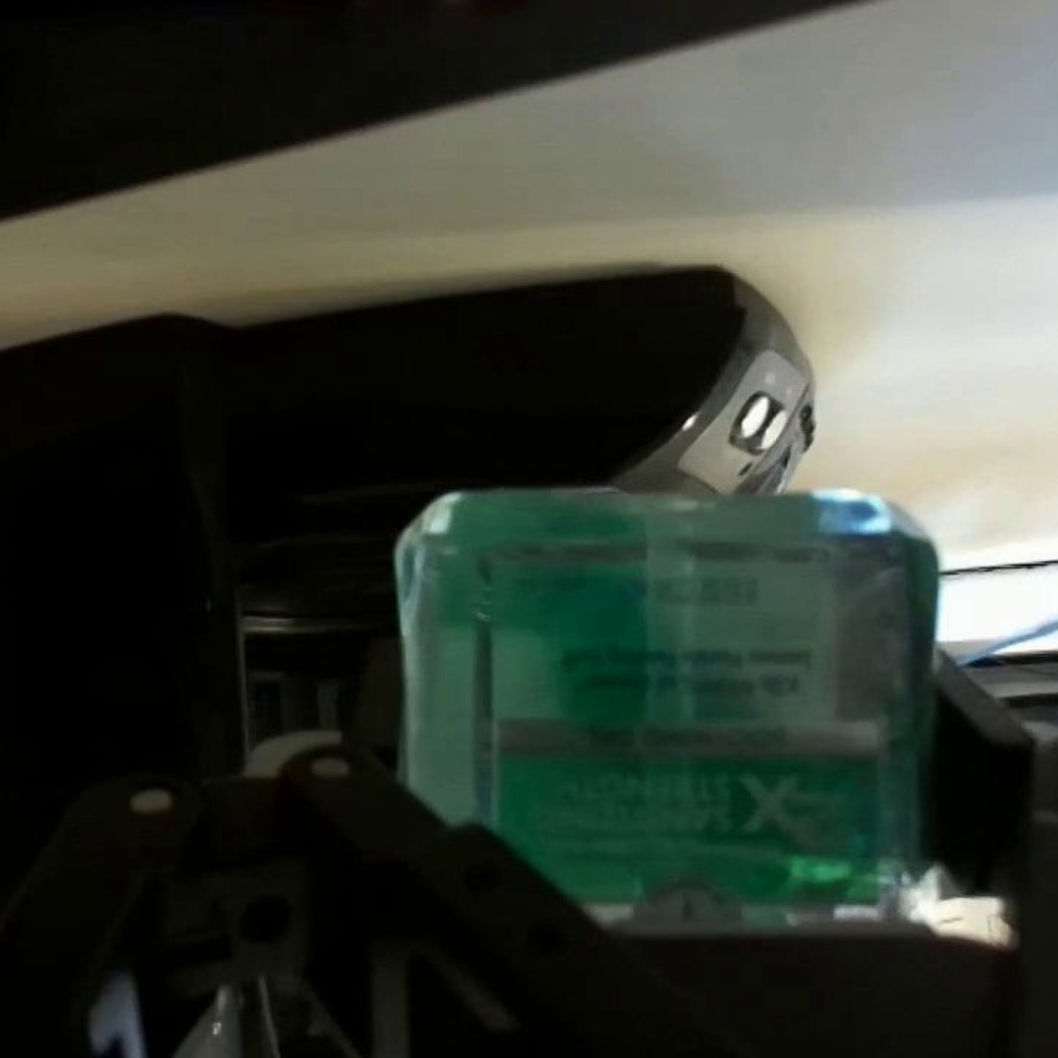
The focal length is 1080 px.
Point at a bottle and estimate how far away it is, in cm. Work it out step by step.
Location: (664, 644)
Opposite edges: (406, 704), (930, 707)
Span in the image = √((930 - 406)² + (707 - 704)²) = 524 px
Actual span ≈ 6.6 cm
Distance = focal length × actual span / span in the image = 1080 × 6.6 / 524 = 13.6 cm
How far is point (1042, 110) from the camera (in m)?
0.176
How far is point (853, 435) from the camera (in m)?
0.376
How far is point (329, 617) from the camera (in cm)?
34.2
